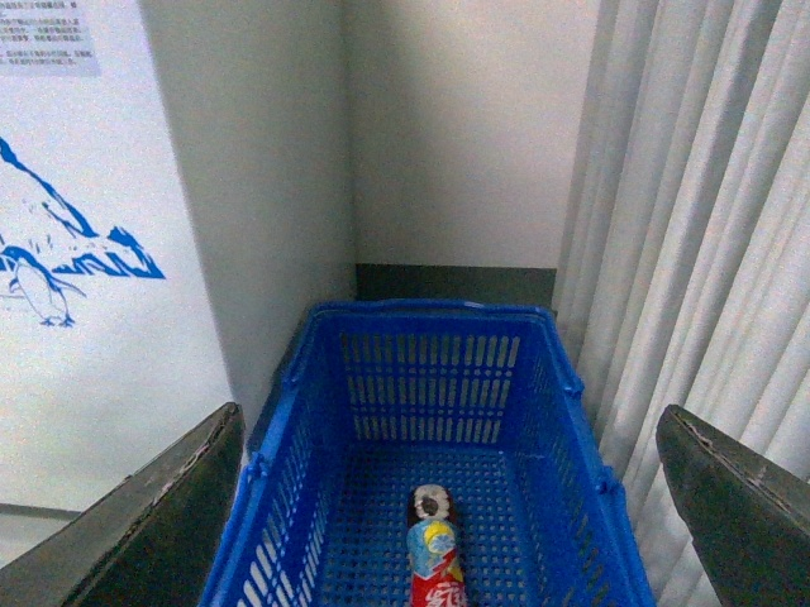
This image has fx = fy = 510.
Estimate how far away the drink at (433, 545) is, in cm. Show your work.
Actual size ≈ 5.9 cm
Edges: (408, 547), (457, 545)
Apparent size = √((457 - 408)² + (547 - 545)²) = 49 px
Depth = focal length · actual size / apparent size = 510 · 5.9 / 49 = 61.4 cm
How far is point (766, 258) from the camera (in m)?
0.368
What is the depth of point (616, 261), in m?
0.655
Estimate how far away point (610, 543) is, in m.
0.376
